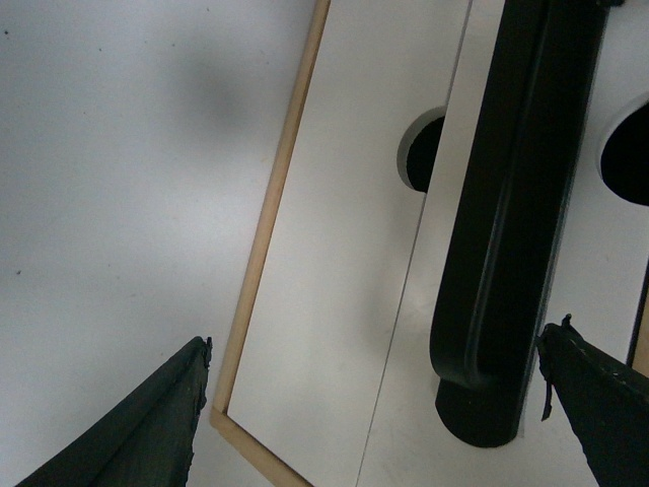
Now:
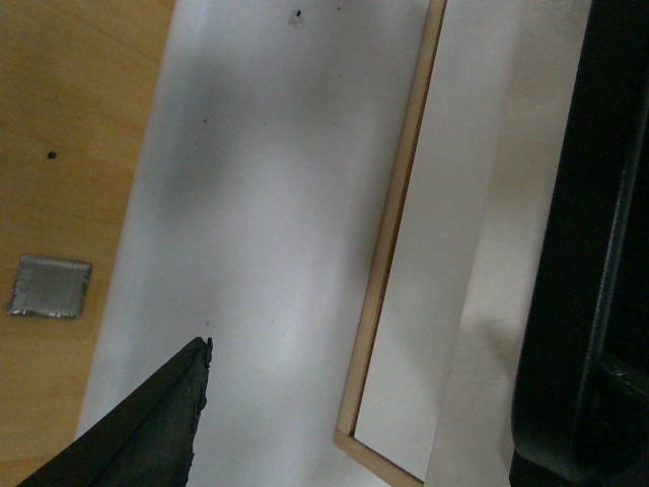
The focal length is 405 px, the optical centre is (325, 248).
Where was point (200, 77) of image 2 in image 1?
out of view
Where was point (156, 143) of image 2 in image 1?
out of view
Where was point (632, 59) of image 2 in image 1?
moved
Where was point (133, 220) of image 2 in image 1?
out of view
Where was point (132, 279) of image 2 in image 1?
out of view
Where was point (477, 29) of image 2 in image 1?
out of view
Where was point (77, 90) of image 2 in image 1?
out of view
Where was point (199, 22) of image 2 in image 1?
out of view
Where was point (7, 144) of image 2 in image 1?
out of view
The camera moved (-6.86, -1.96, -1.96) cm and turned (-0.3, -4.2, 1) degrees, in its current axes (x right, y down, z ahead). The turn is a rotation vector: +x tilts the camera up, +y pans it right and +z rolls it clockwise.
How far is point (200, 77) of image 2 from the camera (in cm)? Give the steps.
Same point in image 1: out of view, so can't triangulate
Estimated depth ≈ 19.4 cm
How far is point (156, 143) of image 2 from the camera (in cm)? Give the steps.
Same point in image 1: out of view, so can't triangulate
Estimated depth ≈ 18.5 cm
